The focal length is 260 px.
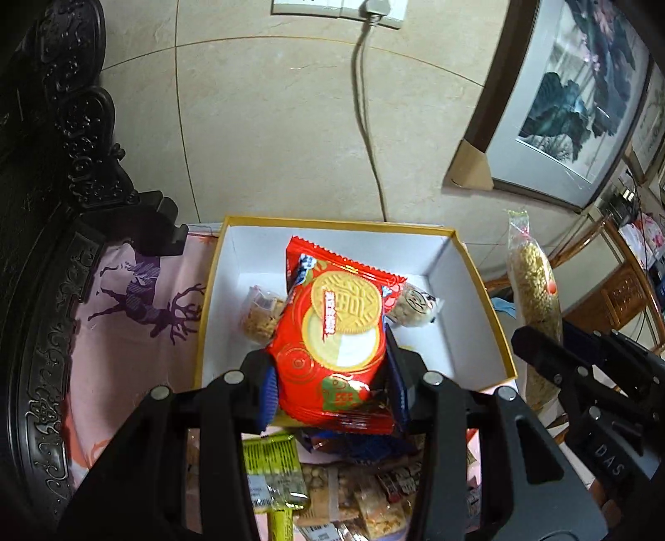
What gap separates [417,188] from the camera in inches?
18.54

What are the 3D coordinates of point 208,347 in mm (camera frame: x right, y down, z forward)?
(-118, 79, 215)

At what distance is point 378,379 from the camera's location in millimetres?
93

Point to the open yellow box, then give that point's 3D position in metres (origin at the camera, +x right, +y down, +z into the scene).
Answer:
(207, 300), at (-0.123, 0.035, 0.230)

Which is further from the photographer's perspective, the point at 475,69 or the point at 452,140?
the point at 452,140

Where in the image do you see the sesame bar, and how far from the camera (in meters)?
[531, 291], 0.106 meters

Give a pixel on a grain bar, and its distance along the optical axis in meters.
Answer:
(260, 318), 0.318 meters

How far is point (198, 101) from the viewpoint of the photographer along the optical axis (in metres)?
0.272

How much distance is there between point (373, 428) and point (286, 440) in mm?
213

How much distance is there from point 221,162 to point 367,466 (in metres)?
0.468

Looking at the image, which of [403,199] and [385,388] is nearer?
[385,388]

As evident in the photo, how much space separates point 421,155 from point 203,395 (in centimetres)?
46.5

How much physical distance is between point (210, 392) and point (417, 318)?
31.9 centimetres

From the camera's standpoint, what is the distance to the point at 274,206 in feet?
1.498

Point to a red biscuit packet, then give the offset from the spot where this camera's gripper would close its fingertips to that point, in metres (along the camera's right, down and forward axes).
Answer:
(336, 333), offset (0.002, -0.008, -0.033)

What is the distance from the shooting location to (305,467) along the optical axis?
0.729ft

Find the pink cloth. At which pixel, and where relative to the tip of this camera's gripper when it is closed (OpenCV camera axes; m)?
(133,333), offset (-0.297, 0.067, 0.156)

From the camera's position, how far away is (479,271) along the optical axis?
79.0cm

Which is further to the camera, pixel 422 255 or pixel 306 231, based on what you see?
pixel 422 255

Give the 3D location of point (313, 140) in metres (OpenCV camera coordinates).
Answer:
(-0.029, -0.194, 0.364)

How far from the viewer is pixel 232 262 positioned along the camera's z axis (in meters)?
0.331

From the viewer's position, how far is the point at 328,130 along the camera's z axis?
0.354 m
